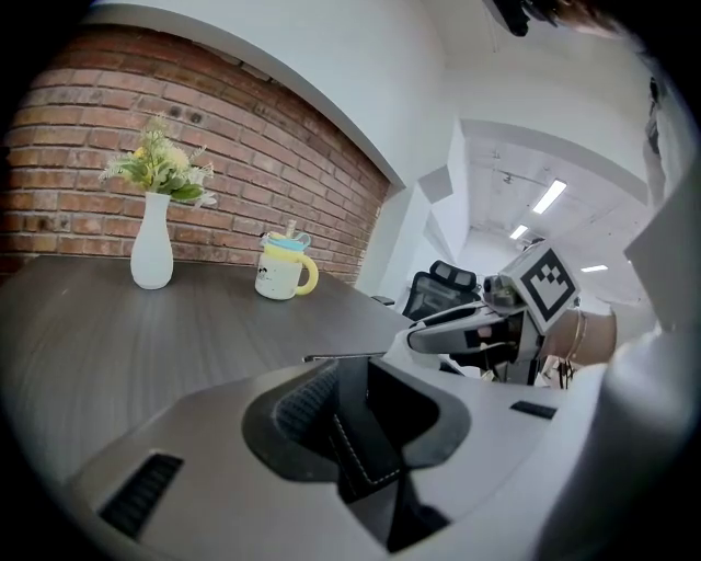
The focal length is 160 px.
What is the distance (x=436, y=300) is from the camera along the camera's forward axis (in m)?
1.123

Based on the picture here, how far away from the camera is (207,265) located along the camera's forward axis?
0.437m

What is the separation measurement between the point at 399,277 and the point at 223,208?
1.173m

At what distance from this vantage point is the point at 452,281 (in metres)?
1.146

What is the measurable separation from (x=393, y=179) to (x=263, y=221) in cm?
79.4

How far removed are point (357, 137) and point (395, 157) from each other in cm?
28.4

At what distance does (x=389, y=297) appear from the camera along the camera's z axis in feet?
4.161

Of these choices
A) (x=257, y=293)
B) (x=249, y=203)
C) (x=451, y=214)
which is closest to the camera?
(x=257, y=293)

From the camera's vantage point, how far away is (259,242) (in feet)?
1.899

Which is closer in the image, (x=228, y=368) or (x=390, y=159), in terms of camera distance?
(x=228, y=368)

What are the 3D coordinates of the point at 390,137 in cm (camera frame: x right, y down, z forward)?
(20.1, -73.1, 67.4)

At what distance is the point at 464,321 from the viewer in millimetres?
148

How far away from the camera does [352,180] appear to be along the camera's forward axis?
79.4 centimetres

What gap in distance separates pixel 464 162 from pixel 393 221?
7.736ft

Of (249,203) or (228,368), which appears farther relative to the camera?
(249,203)

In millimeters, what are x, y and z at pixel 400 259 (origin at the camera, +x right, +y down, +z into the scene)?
(355, -154, 1155)

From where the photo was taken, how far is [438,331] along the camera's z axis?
0.523 ft
